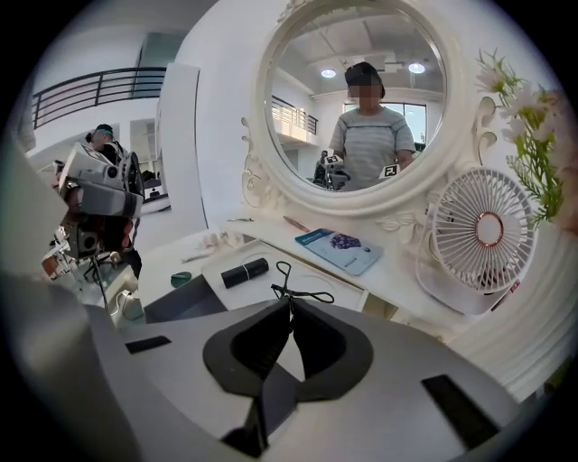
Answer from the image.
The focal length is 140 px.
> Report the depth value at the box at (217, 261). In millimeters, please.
234 mm
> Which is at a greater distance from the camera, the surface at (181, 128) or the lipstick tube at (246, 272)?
the surface at (181, 128)
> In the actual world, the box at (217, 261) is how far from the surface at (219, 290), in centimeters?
6.8 cm
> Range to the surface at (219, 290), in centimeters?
18.4 cm
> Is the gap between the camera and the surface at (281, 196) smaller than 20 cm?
nope
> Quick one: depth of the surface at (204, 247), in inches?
16.3 in
